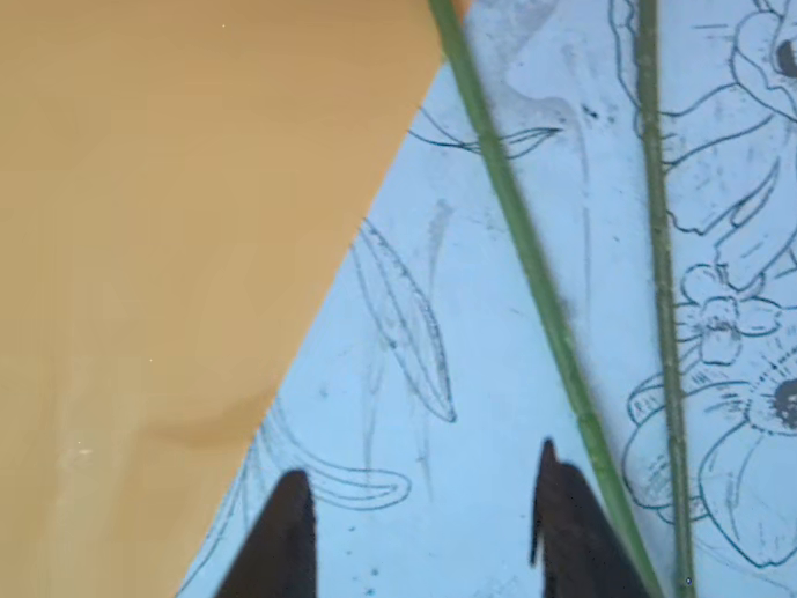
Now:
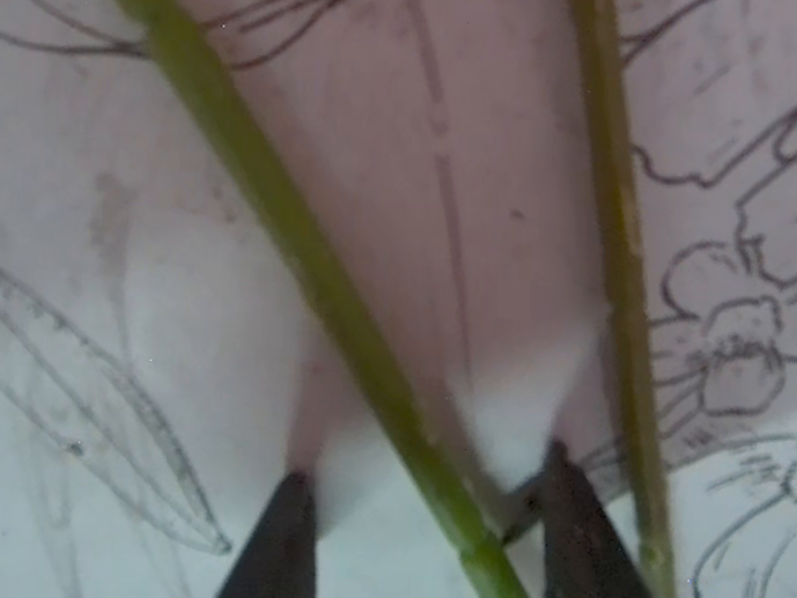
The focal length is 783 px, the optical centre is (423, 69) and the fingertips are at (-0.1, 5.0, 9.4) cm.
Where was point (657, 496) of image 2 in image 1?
[678, 413]
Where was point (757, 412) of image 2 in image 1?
[729, 365]
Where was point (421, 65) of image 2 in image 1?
[581, 165]
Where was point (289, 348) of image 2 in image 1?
[505, 298]
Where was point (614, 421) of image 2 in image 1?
[658, 361]
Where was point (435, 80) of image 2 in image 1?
[586, 173]
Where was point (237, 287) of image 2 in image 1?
[488, 262]
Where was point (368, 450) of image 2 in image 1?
[537, 361]
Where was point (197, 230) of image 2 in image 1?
[475, 232]
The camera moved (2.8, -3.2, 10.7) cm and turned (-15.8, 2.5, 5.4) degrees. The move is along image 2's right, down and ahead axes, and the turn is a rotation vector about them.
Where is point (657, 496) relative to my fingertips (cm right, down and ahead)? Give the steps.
In image 1: (678, 413)
Lens distortion: small
With the camera's turn undone = (678, 413) rotated by (15.8, -2.5, -5.4) degrees = (643, 154)
Shift in y = 154 - 496 = -342 px
Pixels from centre = 154 - 69 = 85 px
Depth = (focal length × move down - pixels from centre × move ahead) / shift = (783 × (-3.2) - 85 × 10.7) / (-342) = (-2505.6 - 909.5) / (-342) = -3415.1 / (-342) = 10.0 cm
Right of the camera ≈ 3.0 cm
Down from the camera ≈ 5.1 cm
From the fingertips = (right, down, depth) - fingertips = (3.0, 5.1, 10.0) - (-0.1, 5.0, 9.4) = (3.1, 0.1, 0.6) cm
If I closed now, would that point be between the fingertips? maybe
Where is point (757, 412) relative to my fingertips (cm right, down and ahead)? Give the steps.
In image 1: (729, 365)
Lens distortion: small
With the camera's turn undone = (729, 365) rotated by (15.8, -2.5, -5.4) degrees = (689, 108)
Shift in y = 108 - 412 = -304 px
Pixels from centre = 108 - 69 = 39 px
Depth = (focal length × move down - pixels from centre × move ahead) / shift = (783 × (-3.2) - 39 × 10.7) / (-304) = (-2505.6 - 417.3) / (-304) = -2922.9 / (-304) = 9.6 cm
Right of the camera ≈ 4.1 cm
Down from the camera ≈ 4.0 cm
From the fingertips = (right, down, depth) - fingertips = (4.1, 4.0, 9.6) - (-0.1, 5.0, 9.4) = (4.2, -1.0, 0.2) cm
If I closed now, would that point be between the fingertips? maybe
